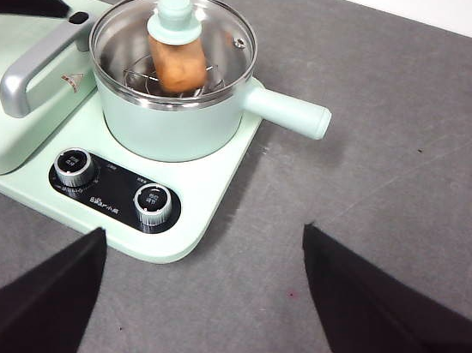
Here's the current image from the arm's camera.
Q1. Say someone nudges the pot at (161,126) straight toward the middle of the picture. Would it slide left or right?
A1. right

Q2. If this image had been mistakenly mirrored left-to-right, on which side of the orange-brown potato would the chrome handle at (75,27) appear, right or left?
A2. right

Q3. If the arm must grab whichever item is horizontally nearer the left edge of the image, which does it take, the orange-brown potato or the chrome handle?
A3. the chrome handle

